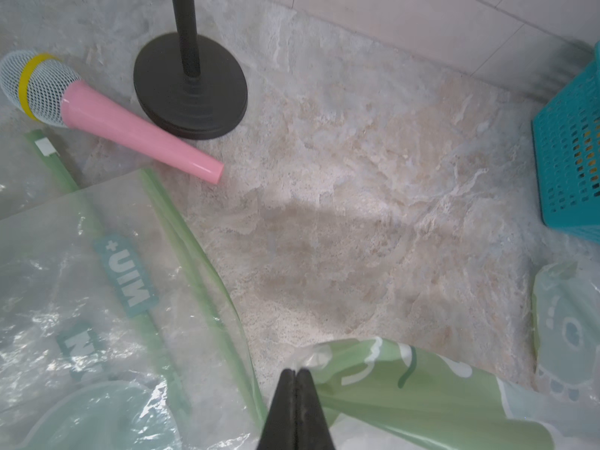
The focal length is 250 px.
[INFO] the teal basket at pixel (592, 156) distance from lens (mm): 333
[INFO] nearest pick (the spot at (1, 207), the spot at (456, 197)): spot at (1, 207)
[INFO] the pink toy microphone at pixel (104, 112) depth from viewpoint (mm): 217
[INFO] the spot at (219, 80) distance to camera (mm): 271
[INFO] the spot at (434, 240) depth from viewpoint (mm): 320
[INFO] depth of the spot at (140, 42) (mm): 274
[INFO] the spot at (571, 330) distance from viewpoint (mm): 350
[INFO] depth to the spot at (223, 253) (mm): 244
